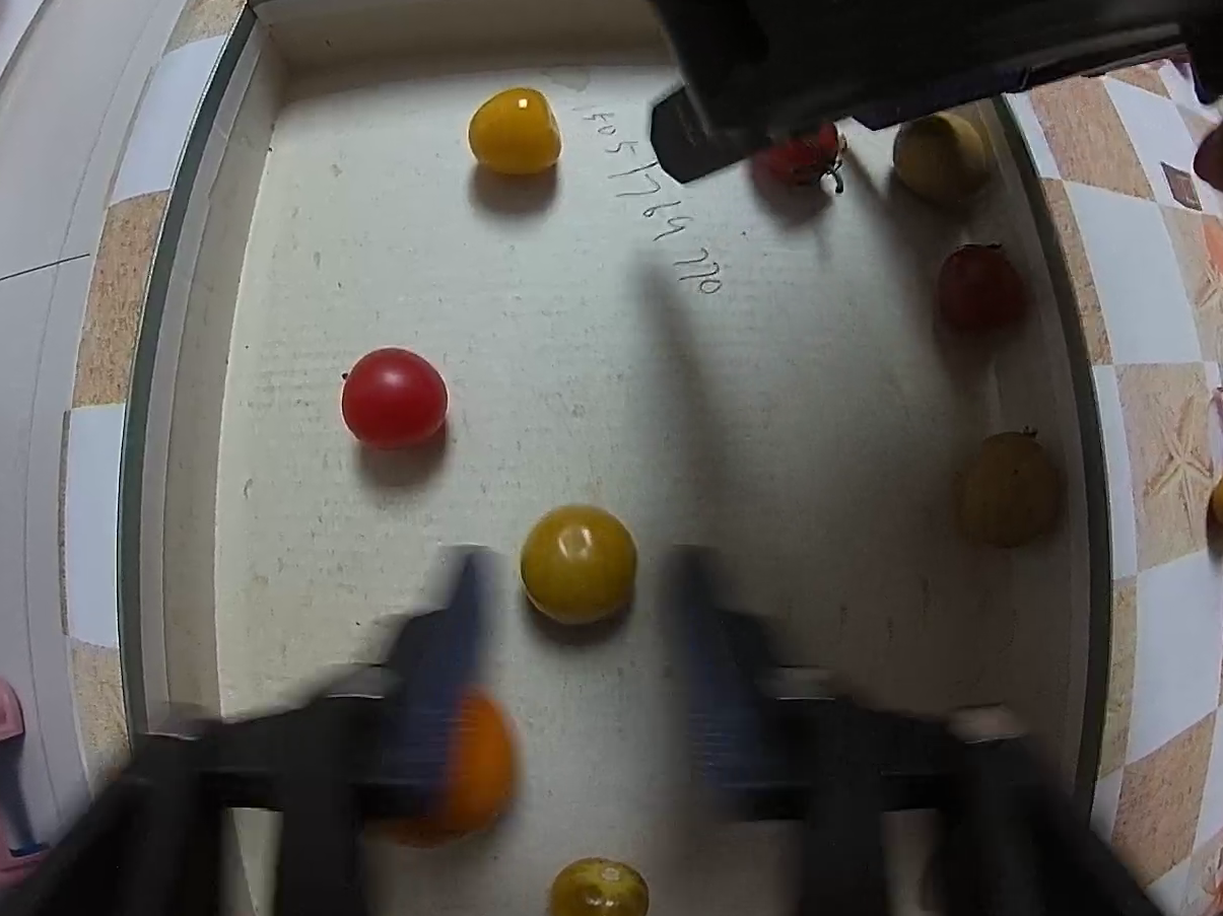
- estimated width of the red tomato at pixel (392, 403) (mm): 22
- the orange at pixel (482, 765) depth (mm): 100
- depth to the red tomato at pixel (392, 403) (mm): 120
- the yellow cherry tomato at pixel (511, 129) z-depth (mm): 134
